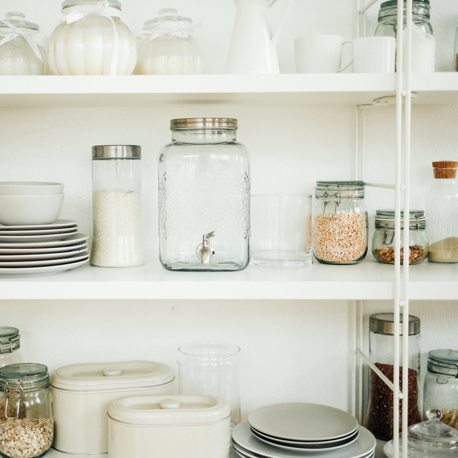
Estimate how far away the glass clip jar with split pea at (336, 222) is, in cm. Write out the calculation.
Opposite edges: (340, 181), (340, 264)
True size: about 19.5 cm
Apparent size = 264 - 181 = 83 px
Focal length: about 560 px
Distance = focal length * true size / apparent size = 560 * 19.5 / 83 = 131.6 cm
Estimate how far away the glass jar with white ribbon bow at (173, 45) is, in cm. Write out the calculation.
Opposite edges: (137, 58), (204, 58)
True size: about 14.5 cm
Apparent size = 204 - 137 = 67 px
Distance = focal length * true size / apparent size = 560 * 14.5 / 67 = 121.2 cm
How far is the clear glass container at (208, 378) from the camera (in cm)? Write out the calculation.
Opposite edges: (232, 344), (232, 426)
True size: about 19.8 cm
Apparent size = 426 - 344 = 82 px
Distance = focal length * true size / apparent size = 560 * 19.8 / 82 = 135.2 cm
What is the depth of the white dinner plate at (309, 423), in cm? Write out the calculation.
Opposite edges: (247, 419), (358, 426)
True size: about 25.2 cm
Apparent size = sqrt((358 - 247)^2 + (426 - 419)^2) = 111 px
Distance = focal length * true size / apparent size = 560 * 25.2 / 111 = 127.1 cm
